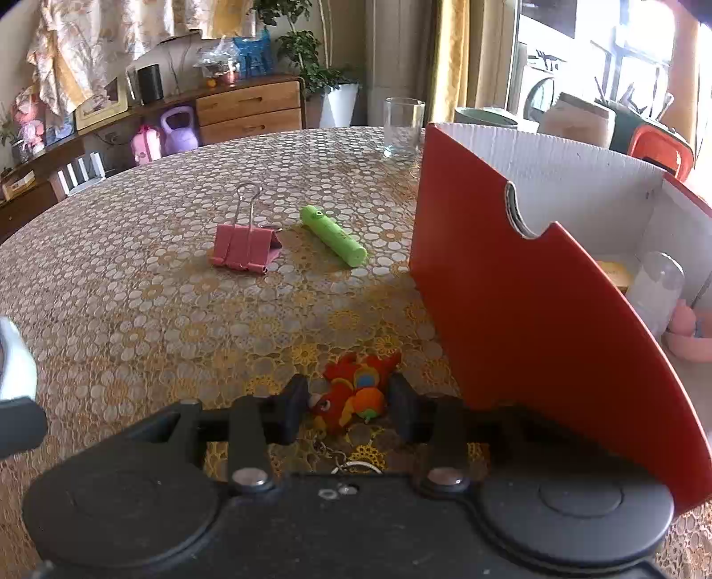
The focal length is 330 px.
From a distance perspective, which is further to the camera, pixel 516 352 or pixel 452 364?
pixel 452 364

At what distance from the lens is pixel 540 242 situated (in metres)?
0.09

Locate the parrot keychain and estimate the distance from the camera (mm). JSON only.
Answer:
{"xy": [353, 394], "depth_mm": 140}

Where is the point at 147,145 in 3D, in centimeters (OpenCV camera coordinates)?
(-94.1, -73.4, 119.4)

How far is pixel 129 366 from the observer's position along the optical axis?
0.17m

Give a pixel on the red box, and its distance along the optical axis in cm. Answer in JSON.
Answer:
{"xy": [511, 303], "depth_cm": 11.5}

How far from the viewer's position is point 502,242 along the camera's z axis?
0.384ft

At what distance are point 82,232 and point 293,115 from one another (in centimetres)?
136.6

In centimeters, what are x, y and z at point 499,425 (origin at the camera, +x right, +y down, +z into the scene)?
(4.1, 3.3, 8.0)

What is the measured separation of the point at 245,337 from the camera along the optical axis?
0.19m

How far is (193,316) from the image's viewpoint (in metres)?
0.20

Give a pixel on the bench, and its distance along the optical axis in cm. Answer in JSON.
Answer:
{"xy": [133, 289], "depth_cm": 22.6}

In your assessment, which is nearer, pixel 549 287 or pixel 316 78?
pixel 549 287

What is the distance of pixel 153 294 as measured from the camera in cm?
22.2

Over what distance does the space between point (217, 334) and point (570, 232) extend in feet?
0.93

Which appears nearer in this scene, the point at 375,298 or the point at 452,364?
the point at 452,364

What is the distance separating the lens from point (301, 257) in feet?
0.82

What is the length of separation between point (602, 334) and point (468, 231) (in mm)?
85

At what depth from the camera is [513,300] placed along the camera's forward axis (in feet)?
0.37

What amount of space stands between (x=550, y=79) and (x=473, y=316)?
2021 mm
